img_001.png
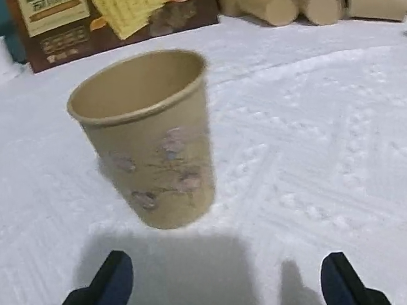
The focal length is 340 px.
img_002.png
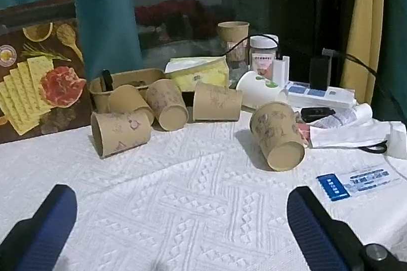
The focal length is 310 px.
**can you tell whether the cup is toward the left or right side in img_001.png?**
left

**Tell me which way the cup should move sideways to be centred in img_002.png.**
left

